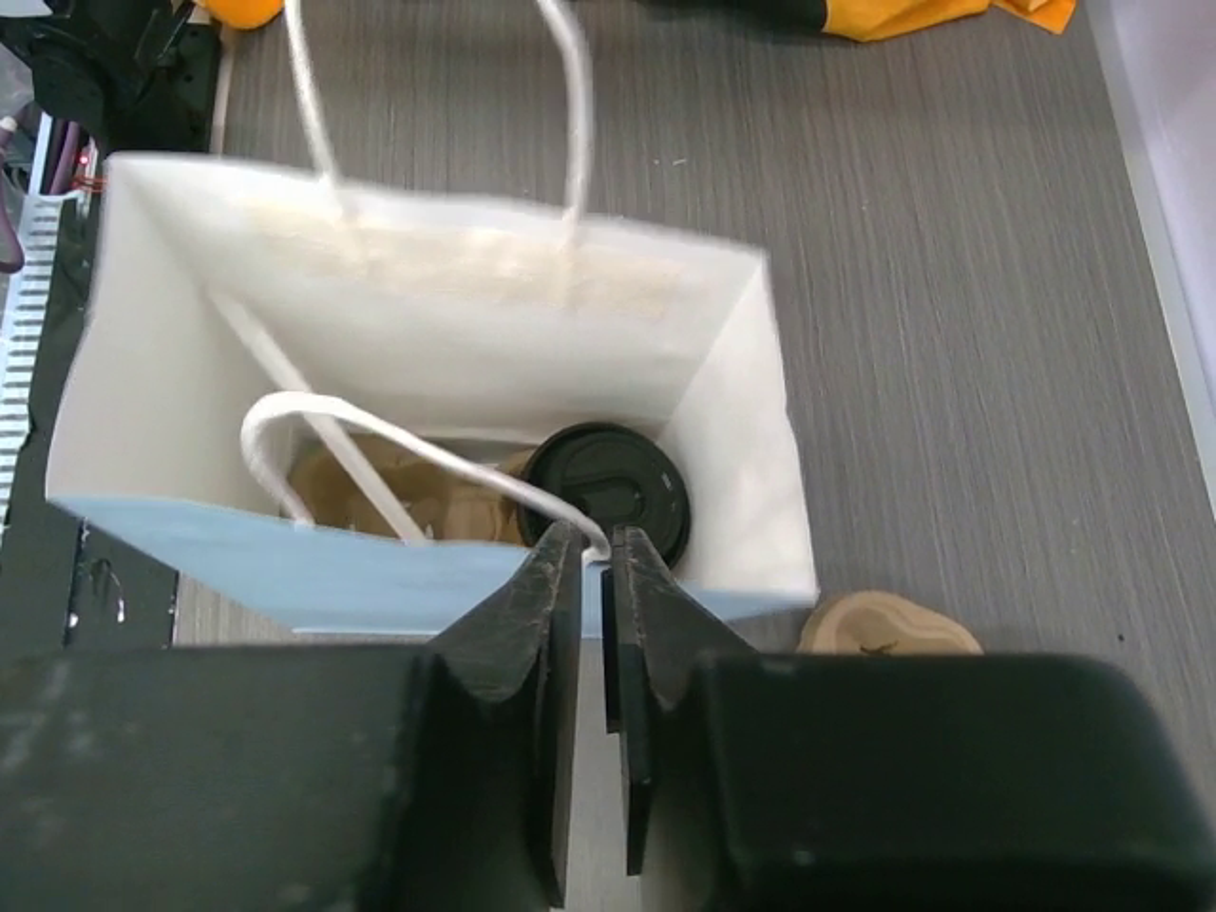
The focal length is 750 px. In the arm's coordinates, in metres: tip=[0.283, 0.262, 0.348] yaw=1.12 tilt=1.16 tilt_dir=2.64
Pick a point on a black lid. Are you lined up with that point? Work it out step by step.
Black lid: pixel (605, 470)
Where the gripper would land, going straight down: (545, 630)
Gap right in the image ≈ 0.021 m
Gap up in the image ≈ 0.066 m
Image right, in the arm's axes = (cos(yaw), sin(yaw)) = (cos(1.12), sin(1.12)) = (0.436, 0.900)
Image up, in the arm's axes = (-sin(yaw), cos(yaw)) = (-0.900, 0.436)
Move = gap right · image right + gap up · image up = 0.021 · (0.436, 0.900) + 0.066 · (-0.900, 0.436) = (-0.050, 0.048) m
New position = tip + move = (0.283, 0.262) + (-0.050, 0.048) = (0.233, 0.310) m
Distance to move = √((-0.050)² + 0.048²) = 0.069 m
Lined up (within 0.02 m)? 0.069 ≥ 0.02, so no
